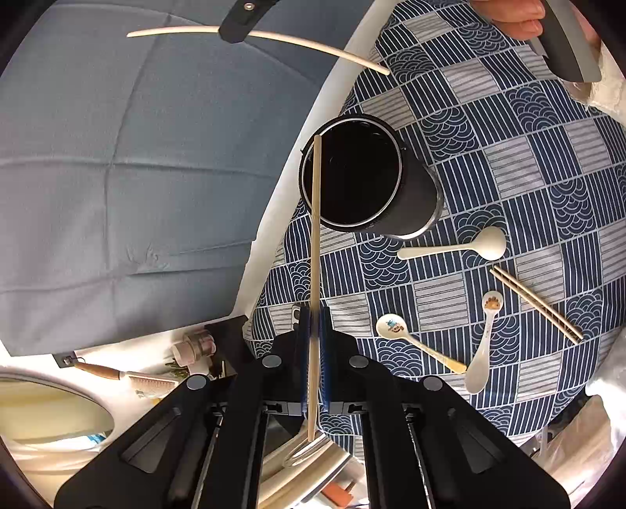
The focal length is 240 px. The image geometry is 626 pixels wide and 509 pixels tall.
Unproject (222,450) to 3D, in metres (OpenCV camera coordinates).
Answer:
(-0.021, 0.045, 0.039)

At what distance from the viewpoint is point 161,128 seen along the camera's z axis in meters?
0.240

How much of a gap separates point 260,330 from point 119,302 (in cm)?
31.1

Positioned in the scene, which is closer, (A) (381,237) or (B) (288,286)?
(A) (381,237)

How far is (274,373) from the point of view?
0.071 meters

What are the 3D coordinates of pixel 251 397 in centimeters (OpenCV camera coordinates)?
(-1.7, 4.0, 5.7)

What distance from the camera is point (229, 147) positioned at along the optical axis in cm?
33.4

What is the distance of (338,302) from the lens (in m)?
0.389

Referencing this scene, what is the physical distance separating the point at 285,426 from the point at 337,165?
0.502 meters

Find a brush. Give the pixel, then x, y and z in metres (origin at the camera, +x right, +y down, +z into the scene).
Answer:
(128, 377), at (-0.375, 0.251, 0.338)

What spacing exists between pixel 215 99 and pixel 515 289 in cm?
47.3

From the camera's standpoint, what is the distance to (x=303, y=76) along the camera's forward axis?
0.332 metres

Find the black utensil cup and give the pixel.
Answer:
(376, 183)

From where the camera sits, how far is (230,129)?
0.314m

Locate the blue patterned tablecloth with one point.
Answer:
[548,176]

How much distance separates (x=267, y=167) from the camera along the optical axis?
41.7 cm

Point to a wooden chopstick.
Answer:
[315,242]

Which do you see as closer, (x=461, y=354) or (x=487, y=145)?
(x=487, y=145)

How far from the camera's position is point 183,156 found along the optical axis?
0.947 feet

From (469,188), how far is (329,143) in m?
0.194

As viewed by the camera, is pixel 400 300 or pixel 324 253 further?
pixel 324 253
